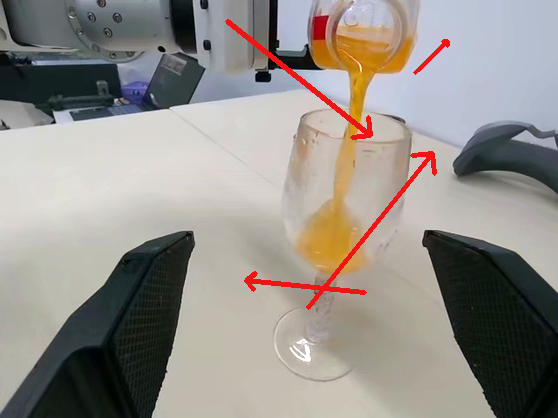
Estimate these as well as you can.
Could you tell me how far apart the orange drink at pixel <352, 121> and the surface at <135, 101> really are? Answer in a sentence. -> I'd say 44.6 inches.
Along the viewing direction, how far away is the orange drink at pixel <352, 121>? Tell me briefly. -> Maybe 6.9 inches.
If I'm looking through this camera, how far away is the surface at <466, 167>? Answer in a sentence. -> Its depth is about 20.1 inches.
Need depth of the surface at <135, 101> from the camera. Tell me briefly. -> Looks like 45.0 inches.
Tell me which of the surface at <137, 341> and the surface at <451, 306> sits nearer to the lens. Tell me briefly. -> The surface at <137, 341>, I think.
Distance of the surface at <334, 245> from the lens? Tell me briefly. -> Depth: 7.3 inches.
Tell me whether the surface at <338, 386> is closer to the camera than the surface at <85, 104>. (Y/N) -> Y
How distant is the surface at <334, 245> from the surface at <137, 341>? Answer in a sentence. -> I'd say 5.3 inches.
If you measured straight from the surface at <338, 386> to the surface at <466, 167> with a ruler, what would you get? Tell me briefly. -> Around 16.3 inches.
